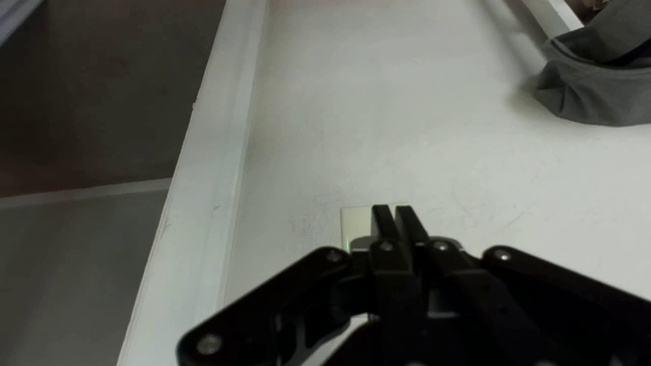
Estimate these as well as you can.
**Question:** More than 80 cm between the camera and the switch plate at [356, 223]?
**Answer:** no

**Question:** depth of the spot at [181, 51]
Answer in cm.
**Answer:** about 135.6 cm

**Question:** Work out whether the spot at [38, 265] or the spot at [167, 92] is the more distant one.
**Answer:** the spot at [38, 265]

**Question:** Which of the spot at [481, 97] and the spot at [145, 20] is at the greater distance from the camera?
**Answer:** the spot at [145, 20]

